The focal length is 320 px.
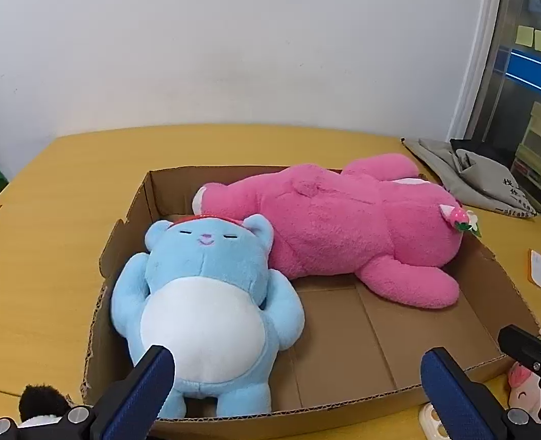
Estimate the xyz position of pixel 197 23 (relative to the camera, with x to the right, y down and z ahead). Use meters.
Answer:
(-0.202, -0.527, 0.708)

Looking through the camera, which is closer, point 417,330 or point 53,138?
point 417,330

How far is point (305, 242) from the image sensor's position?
1.135 ft

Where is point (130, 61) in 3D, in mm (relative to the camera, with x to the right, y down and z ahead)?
(-392, -448, 735)

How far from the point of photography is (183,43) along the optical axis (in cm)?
73.6

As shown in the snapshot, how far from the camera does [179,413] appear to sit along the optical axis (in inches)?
8.13

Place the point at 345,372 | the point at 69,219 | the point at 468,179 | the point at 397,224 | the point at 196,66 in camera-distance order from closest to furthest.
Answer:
1. the point at 345,372
2. the point at 397,224
3. the point at 69,219
4. the point at 468,179
5. the point at 196,66

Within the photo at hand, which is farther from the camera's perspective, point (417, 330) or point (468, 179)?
point (468, 179)

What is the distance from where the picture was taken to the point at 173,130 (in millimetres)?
828

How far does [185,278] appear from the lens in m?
0.238

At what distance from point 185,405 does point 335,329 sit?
0.183 metres

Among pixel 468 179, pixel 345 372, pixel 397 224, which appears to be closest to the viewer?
pixel 345 372

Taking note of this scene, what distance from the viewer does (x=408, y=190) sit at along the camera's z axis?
14.62 inches

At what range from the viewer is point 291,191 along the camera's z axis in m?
0.353

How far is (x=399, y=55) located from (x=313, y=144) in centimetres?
40.9

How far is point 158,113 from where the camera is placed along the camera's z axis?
84.2 cm

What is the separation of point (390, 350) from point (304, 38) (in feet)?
2.608

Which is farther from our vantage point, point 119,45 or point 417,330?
point 119,45

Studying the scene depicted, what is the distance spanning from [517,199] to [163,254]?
2.642 ft

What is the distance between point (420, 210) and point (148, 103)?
2.567 ft

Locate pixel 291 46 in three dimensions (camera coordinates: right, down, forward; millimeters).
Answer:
(48, -482, 777)

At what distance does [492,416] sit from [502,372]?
0.321 meters

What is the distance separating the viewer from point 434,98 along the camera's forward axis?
35.00 inches
